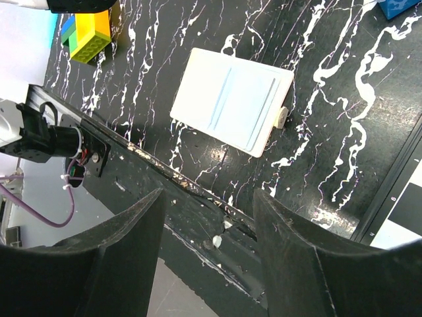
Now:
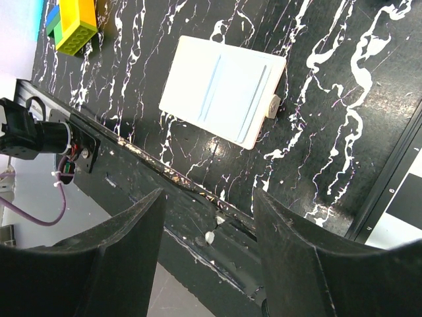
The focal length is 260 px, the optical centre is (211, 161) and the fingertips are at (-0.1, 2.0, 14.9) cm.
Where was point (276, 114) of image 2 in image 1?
[283, 124]
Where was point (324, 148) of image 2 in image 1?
[329, 157]
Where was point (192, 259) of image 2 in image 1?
[200, 262]
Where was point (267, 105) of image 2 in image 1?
[276, 115]
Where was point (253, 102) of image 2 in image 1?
[262, 112]
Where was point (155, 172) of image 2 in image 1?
[165, 177]
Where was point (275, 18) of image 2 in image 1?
[284, 34]
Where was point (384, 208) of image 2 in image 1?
[386, 215]
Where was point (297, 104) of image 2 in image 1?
[304, 115]
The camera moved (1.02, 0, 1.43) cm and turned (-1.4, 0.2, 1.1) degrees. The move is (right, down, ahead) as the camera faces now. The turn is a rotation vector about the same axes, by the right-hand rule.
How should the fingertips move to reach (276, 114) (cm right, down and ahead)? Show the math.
In image 1: (283, 124)
Lens distortion: small
Without the rotation = (283, 124) rotated by (1.4, -0.2, -1.1) degrees = (282, 116)
Disparity in x = 282 - 276 = 6 px, too small to triangulate
Estimated depth ~ 26.8 cm
Right of the camera = (x - centre x) * depth / focal length = (276 - 211) * 26.8 / 260 = 6.7 cm
Down from the camera = (y - centre y) * depth / focal length = (114 - 161) * 26.8 / 260 = -4.8 cm
Offset = (right, down, depth) - fingertips = (6.7, -4.8, 26.8) - (-0.1, 2.0, 14.9) = (6.8, -6.8, 11.9) cm
Between the fingers? no
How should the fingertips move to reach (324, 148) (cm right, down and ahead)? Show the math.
In image 1: (329, 157)
Lens distortion: small
Without the rotation = (329, 157) rotated by (1.4, -0.2, -1.1) degrees = (328, 148)
Disparity in x = 328 - 324 = 4 px, too small to triangulate
Estimated depth ~ 24.8 cm
Right of the camera = (x - centre x) * depth / focal length = (324 - 211) * 24.8 / 260 = 10.8 cm
Down from the camera = (y - centre y) * depth / focal length = (148 - 161) * 24.8 / 260 = -1.2 cm
Offset = (right, down, depth) - fingertips = (10.8, -1.2, 24.8) - (-0.1, 2.0, 14.9) = (10.9, -3.2, 9.9) cm
Between the fingers? no
